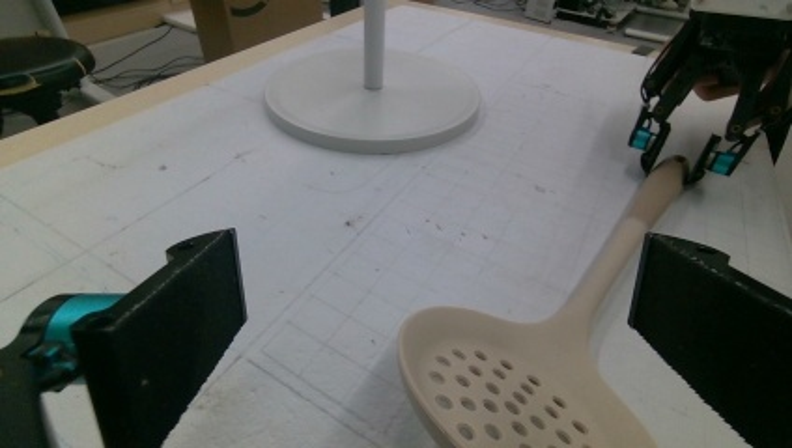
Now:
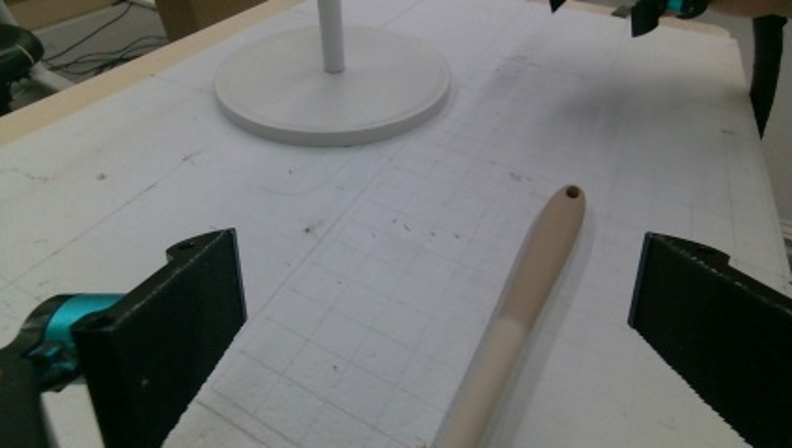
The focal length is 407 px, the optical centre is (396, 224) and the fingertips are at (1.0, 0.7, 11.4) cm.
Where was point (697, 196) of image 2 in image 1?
[712, 216]
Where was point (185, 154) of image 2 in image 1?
[237, 152]
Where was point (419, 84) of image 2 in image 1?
[451, 104]
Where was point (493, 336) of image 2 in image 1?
[516, 325]
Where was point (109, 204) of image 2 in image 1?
[170, 191]
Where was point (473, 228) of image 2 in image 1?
[500, 231]
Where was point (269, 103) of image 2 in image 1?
[314, 112]
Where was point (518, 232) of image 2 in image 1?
[541, 237]
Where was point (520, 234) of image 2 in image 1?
[543, 239]
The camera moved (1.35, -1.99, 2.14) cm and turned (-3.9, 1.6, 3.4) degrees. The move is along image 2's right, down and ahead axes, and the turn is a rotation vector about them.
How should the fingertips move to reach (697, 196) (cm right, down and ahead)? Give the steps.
In image 1: (712, 216)
Lens distortion: small
Without the rotation = (712, 216) rotated by (3.9, -1.6, -3.4) degrees = (694, 171)
Disparity in y = 171 - 196 = -25 px
Pixels from centre = 171 - 224 = -53 px
Depth = (focal length * move down - pixels from centre * move ahead) / disparity = (407 * (-1.99) - (-53) * 2.14) / (-25) = (-809.93 - (-113.42)) / (-25) = -696.51 / (-25) = 27.9 cm
Right of the camera ~ 20.9 cm
Down from the camera ~ -1.9 cm
From the fingertips = (right, down, depth) - fingertips = (20.9, -1.9, 27.9) - (1.0, 0.7, 11.4) = (19.9, -2.6, 16.5) cm
Is that point where the fingertips would close? no
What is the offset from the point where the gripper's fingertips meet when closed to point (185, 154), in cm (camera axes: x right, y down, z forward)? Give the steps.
In image 1: (237, 152)
Lens distortion: small
Without the rotation = (237, 152) rotated by (3.9, -1.6, -3.4) degrees = (216, 132)
Disparity in x = 216 - 185 = 31 px
Pixels from centre = 216 - 396 = -180 px
Depth = (focal length * move right - pixels from centre * move ahead) / disparity = (407 * 1.35 - (-180) * 2.14) / 31 = (549.45 - (-385.2)) / 31 = 934.65 / 31 = 30.1 cm
Right of the camera = (x - centre x) * depth / focal length = (185 - 396) * 30.1 / 407 = -15.6 cm
Down from the camera = (y - centre y) * depth / focal length = (154 - 224) * 30.1 / 407 = -5.2 cm
From the fingertips = (right, down, depth) - fingertips = (-15.6, -5.2, 30.1) - (1.0, 0.7, 11.4) = (-16.6, -5.9, 18.7) cm
Is that point where the fingertips would close? no
